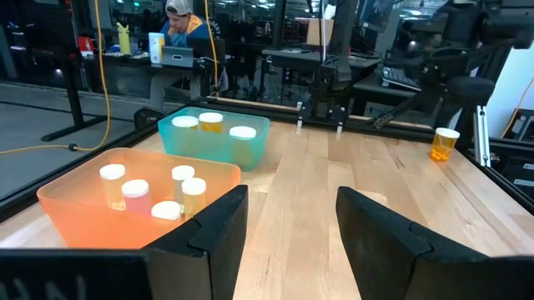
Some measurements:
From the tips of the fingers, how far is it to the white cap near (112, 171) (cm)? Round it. Around 29 centimeters to the white cap near (112, 171).
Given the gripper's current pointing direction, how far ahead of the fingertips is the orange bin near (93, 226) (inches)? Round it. Around 5 inches to go.
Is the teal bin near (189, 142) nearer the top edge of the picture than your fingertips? Yes.
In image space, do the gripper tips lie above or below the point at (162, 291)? In the photo, the gripper tips are above the point at (162, 291).
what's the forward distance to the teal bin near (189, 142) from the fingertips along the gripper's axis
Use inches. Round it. Around 14 inches forward.
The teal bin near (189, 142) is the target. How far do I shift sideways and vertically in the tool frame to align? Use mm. To line the gripper up with the teal bin near (189, 142) in its own frame, it should move 151 millimeters left and 88 millimeters down.
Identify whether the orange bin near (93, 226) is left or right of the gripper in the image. Left, judging by the image.
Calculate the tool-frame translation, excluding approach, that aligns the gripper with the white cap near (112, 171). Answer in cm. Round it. The gripper should go 20 centimeters left and 7 centimeters down.
